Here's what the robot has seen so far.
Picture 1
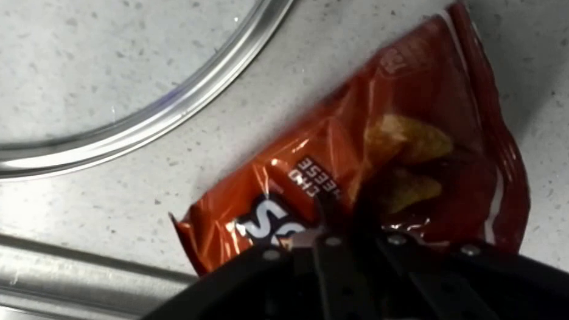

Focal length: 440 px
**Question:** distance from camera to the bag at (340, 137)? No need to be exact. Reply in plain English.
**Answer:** The depth of the bag at (340, 137) is 15cm.

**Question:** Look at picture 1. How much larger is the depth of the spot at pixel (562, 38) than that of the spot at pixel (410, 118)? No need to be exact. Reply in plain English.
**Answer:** From the viewpoint, the spot at pixel (562, 38) is farther than the spot at pixel (410, 118) by approximately 4cm.

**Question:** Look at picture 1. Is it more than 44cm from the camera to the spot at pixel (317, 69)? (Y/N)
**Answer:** N

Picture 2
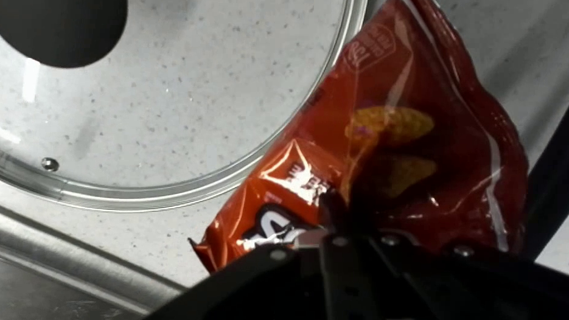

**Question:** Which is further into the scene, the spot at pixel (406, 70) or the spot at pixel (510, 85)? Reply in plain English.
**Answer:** In this photo, of the spot at pixel (406, 70) and the spot at pixel (510, 85), the more distant one is the spot at pixel (510, 85).

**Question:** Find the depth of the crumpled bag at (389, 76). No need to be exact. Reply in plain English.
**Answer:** The camera sees the crumpled bag at (389, 76) at a depth of 15cm.

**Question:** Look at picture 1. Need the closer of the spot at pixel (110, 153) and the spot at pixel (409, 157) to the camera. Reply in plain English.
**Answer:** Out of the spot at pixel (110, 153) and the spot at pixel (409, 157), closest to the camera is the spot at pixel (409, 157).

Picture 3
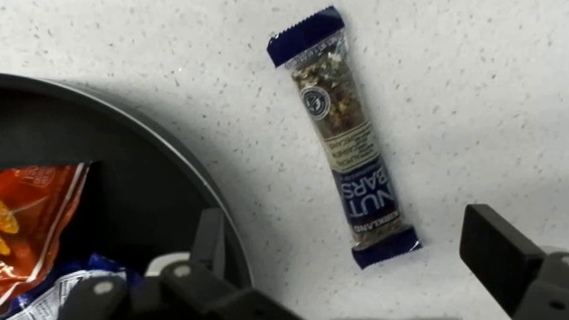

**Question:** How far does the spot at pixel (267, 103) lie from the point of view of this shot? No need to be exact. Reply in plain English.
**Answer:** The spot at pixel (267, 103) lies at roughly 28cm from the camera.

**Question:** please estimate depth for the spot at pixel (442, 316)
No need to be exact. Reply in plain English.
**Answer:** From the viewpoint of this photo, the spot at pixel (442, 316) is 34cm away.

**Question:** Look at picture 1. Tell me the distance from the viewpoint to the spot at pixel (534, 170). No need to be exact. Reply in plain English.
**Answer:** The depth of the spot at pixel (534, 170) is 22cm.

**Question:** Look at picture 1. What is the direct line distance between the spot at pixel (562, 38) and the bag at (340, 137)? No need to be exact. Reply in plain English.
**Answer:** A string stretched from the spot at pixel (562, 38) to the bag at (340, 137) would measure 11cm.

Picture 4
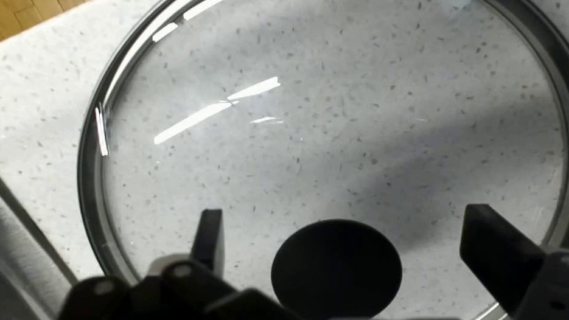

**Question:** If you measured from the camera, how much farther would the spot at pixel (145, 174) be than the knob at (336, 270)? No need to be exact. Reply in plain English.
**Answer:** Taking the knob at (336, 270) as the reference, the spot at pixel (145, 174) is farther away by 6cm.

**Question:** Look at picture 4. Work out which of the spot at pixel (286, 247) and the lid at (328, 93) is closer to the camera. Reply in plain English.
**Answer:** Looking at the spot at pixel (286, 247) and the lid at (328, 93), the camera sits closer to the spot at pixel (286, 247).

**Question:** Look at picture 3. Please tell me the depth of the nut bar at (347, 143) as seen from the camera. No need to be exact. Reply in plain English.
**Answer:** The distance from the camera to the nut bar at (347, 143) comes out to 27cm.

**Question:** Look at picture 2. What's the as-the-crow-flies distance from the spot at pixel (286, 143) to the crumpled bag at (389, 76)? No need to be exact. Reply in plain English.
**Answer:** The direct distance between the spot at pixel (286, 143) and the crumpled bag at (389, 76) works out to 4cm.

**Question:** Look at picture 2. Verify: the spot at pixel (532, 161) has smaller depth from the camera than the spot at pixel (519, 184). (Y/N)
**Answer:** N

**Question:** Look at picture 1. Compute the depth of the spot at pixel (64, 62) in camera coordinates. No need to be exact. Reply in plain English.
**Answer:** Looking through the camera, the spot at pixel (64, 62) is about 17cm away.

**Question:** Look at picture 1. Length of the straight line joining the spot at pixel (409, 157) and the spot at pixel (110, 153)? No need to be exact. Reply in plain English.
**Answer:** The distance separating the spot at pixel (409, 157) and the spot at pixel (110, 153) is roughly 12cm.

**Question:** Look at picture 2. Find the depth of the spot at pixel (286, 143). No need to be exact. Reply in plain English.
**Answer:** Looking through the camera, the spot at pixel (286, 143) is about 16cm away.

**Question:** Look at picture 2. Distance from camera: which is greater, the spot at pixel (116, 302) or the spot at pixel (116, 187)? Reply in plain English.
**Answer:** Out of the spot at pixel (116, 302) and the spot at pixel (116, 187), the one further from the camera is the spot at pixel (116, 302).

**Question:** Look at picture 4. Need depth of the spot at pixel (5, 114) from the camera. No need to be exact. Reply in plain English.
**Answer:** The range from the camera to the spot at pixel (5, 114) is 24cm.

